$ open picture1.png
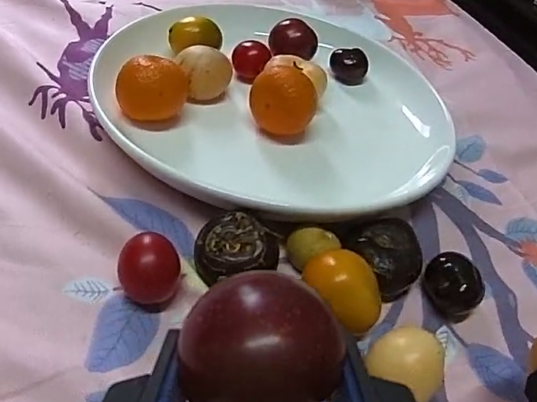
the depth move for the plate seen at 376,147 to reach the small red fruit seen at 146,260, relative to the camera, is closer
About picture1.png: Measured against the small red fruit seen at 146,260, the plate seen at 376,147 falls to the right in the image.
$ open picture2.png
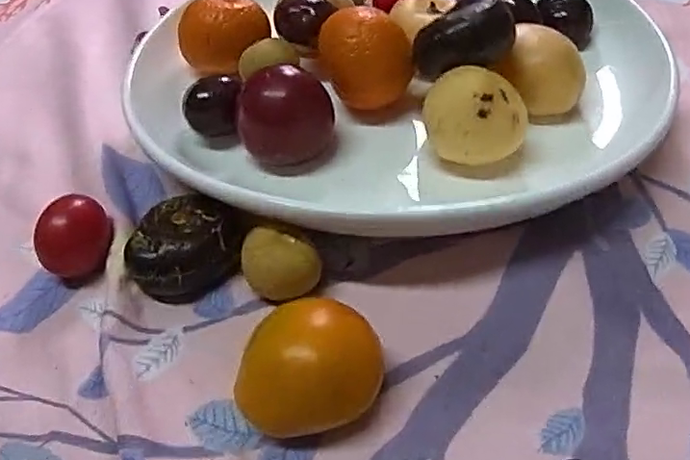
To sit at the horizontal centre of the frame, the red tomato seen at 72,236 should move right.
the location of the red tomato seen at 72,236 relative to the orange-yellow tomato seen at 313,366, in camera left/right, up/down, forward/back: 90 millimetres left, 42 millimetres up and 55 millimetres forward
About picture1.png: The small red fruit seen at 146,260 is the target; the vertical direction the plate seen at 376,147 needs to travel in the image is down.
